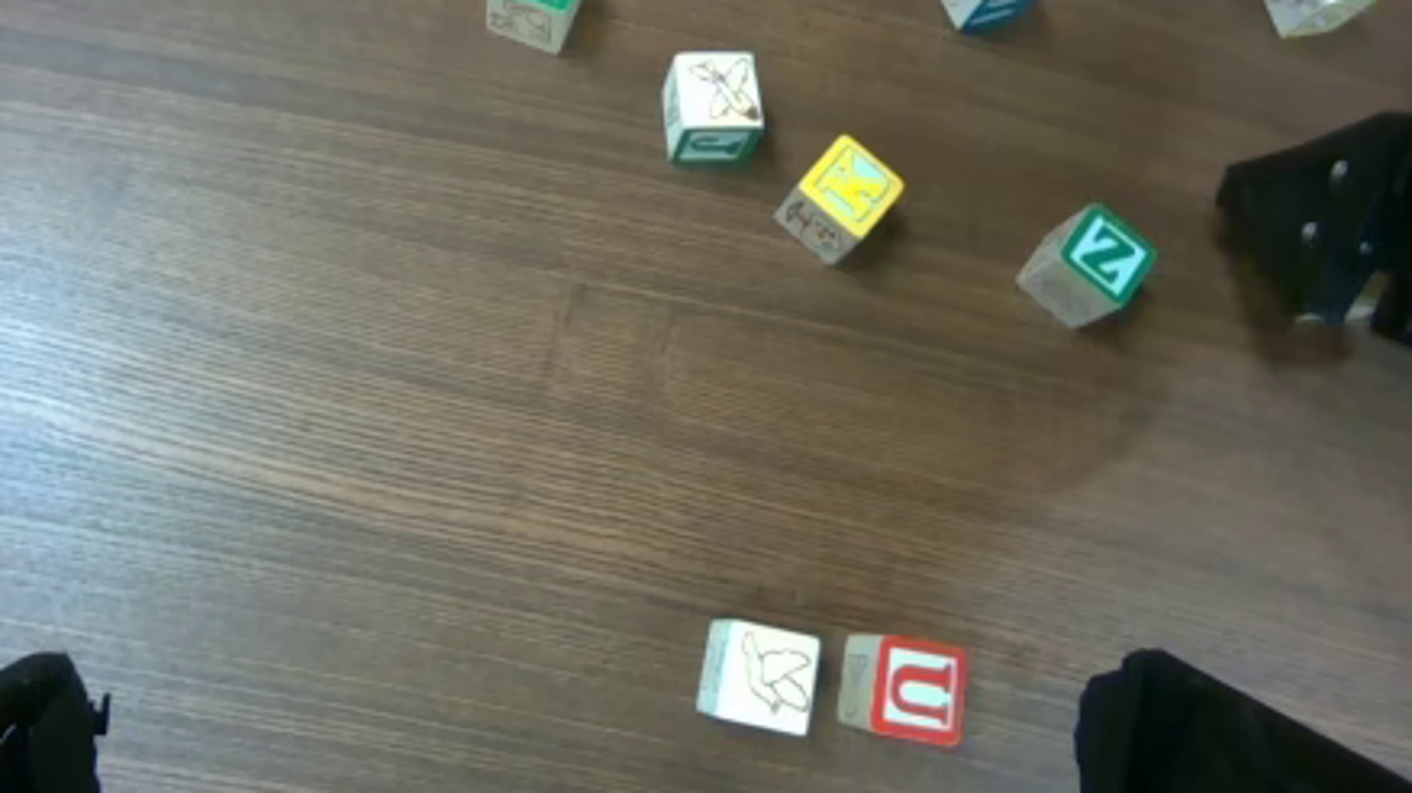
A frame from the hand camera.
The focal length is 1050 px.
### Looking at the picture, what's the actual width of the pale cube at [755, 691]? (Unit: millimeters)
34 mm

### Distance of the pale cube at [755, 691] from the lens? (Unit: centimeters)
32.7 cm

